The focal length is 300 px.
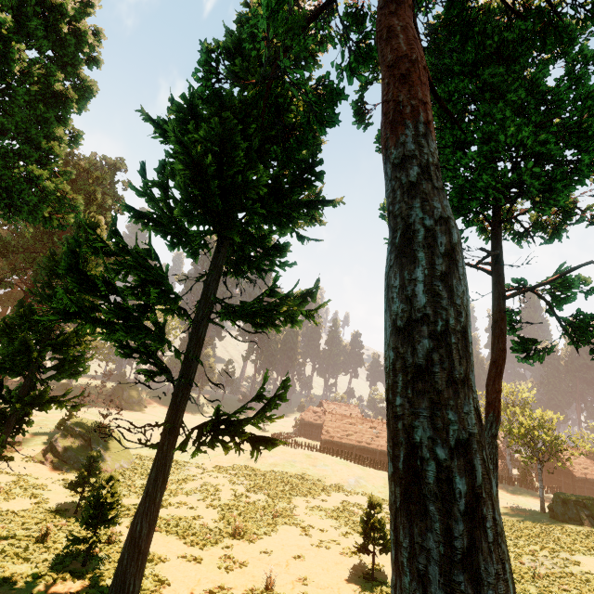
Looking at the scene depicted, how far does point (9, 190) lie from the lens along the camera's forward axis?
966 cm

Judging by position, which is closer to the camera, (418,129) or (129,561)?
(418,129)

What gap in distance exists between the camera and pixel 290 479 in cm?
3222

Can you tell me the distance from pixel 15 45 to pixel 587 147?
58.5 feet

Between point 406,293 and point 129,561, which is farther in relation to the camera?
point 129,561

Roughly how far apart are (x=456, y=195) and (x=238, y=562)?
66.0 feet

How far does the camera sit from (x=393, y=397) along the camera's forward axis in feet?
10.00

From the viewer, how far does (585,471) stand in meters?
52.7

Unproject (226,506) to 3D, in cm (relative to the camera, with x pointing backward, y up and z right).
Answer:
(-2239, -1578, -528)

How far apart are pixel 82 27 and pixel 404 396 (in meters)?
17.1

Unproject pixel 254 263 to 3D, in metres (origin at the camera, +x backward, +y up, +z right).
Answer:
(-14.64, 1.67, -2.08)

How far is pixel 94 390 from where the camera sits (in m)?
63.7

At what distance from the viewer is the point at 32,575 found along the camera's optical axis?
1116cm

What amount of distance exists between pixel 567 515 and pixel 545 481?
1591 inches

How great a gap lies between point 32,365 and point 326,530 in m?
20.9

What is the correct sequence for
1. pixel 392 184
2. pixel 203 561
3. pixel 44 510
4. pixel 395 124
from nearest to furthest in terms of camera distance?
1. pixel 392 184
2. pixel 395 124
3. pixel 203 561
4. pixel 44 510

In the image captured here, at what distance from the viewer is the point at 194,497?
23562 millimetres

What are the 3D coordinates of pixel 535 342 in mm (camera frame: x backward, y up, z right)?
(-13734, -2082, 11052)

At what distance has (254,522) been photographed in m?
20.5

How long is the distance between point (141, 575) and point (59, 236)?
33.1 m

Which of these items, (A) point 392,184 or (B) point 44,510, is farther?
(B) point 44,510

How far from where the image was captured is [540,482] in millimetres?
31594

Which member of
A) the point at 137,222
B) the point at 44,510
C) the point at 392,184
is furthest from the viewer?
the point at 44,510
